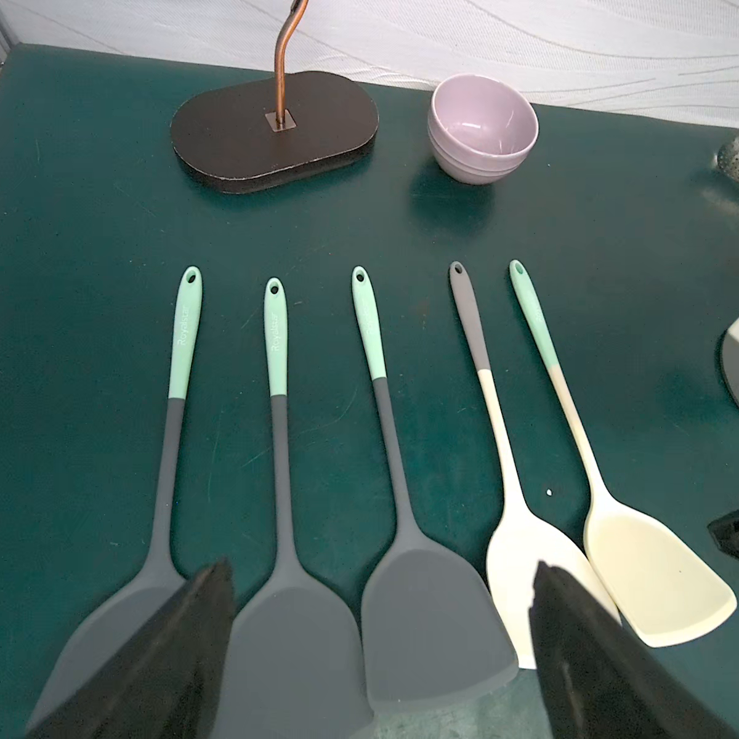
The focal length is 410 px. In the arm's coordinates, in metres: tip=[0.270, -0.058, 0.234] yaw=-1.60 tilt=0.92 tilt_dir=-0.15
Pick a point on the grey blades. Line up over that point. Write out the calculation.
Grey blades: pixel (427, 614)
Spot straight below the gripper: (332, 576)
Offset right in the image ≈ 0.066 m
Offset up in the image ≈ -0.023 m
Image right, in the arm's axes = (cos(yaw), sin(yaw)) = (cos(-1.60), sin(-1.60)) = (-0.029, -1.000)
Image up, in the arm's axes = (-sin(yaw), cos(yaw)) = (1.000, -0.029)
Move = offset right × image right + offset up × image up = 0.066 × (-0.029, -1.000) + (-0.023) × (1.000, -0.029) = (-0.025, -0.065) m
Goal = tip + move = (0.270, -0.058) + (-0.025, -0.065) = (0.245, -0.123) m
Length of the move = √((-0.025)² + (-0.065)²) = 0.070 m
Already lined up (within 0.02 m)? 0.070 ≥ 0.02, so no
